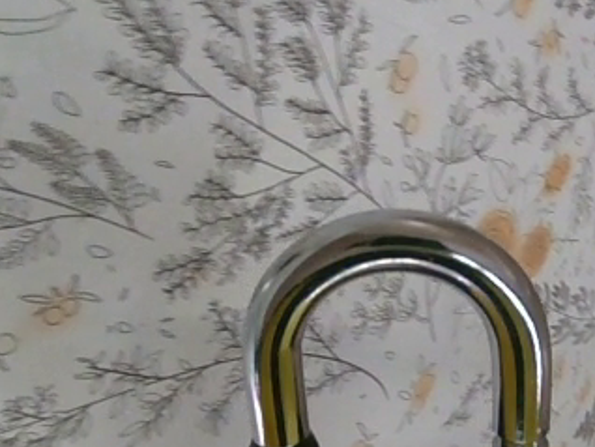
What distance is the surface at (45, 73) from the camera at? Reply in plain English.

Estimated at 6.7 inches.

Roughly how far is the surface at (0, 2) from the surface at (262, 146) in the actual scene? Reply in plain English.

Just about 3.0 inches.

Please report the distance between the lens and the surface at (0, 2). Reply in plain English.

6.3 inches or so.

